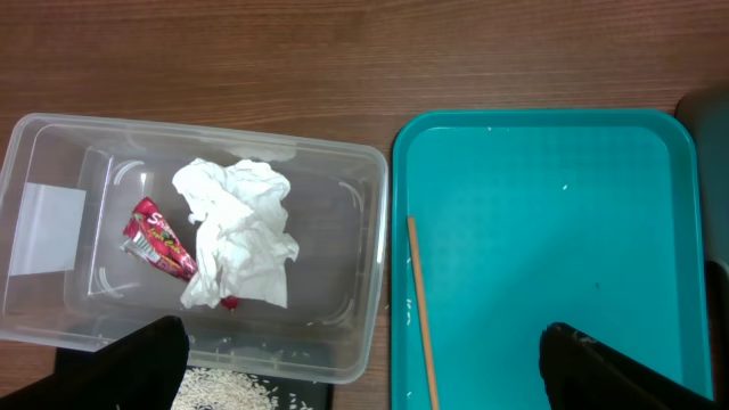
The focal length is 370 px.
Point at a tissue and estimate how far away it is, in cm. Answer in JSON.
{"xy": [234, 194], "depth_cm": 35.1}
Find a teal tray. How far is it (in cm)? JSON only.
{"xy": [548, 195], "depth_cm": 38.4}
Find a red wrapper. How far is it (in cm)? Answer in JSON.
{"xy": [153, 245], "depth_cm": 35.3}
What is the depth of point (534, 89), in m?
0.40
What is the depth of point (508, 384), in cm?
36.7
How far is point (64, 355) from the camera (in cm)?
37.8
